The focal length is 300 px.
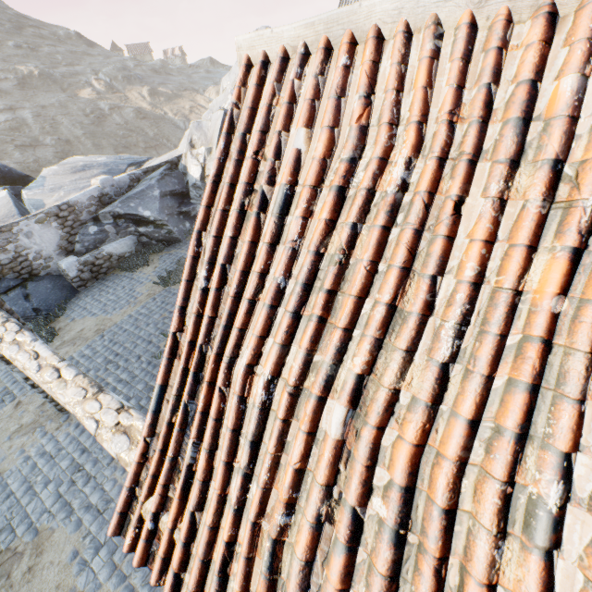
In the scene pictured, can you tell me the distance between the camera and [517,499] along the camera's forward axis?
1.32 meters

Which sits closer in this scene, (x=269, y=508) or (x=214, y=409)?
(x=269, y=508)

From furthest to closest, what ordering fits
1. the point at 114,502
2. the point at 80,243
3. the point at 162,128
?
the point at 162,128 > the point at 80,243 > the point at 114,502

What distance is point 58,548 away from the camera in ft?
16.5

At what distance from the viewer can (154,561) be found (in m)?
2.30

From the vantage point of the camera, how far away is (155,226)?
532 inches

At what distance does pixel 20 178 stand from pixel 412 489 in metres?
23.9

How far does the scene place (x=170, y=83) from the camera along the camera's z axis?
200 feet

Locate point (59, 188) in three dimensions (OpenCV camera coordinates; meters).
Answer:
(-12.09, -5.51, 15.14)

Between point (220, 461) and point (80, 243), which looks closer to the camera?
point (220, 461)

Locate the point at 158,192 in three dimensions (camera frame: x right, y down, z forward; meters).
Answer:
(-6.29, -4.72, 13.55)

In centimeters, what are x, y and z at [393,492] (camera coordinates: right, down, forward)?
(50, 102, 153)

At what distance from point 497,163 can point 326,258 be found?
1026 mm

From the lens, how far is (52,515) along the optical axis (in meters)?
5.45

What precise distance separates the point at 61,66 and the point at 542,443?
287ft

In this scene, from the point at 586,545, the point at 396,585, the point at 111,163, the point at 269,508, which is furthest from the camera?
the point at 111,163

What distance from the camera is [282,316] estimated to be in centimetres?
201

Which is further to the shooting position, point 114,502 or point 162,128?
point 162,128

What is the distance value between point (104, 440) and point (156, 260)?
11.1m

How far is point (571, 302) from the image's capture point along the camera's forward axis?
1330 mm

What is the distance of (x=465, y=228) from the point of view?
5.21 feet

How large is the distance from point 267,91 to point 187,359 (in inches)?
87.6

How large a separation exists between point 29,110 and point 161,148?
1850 centimetres
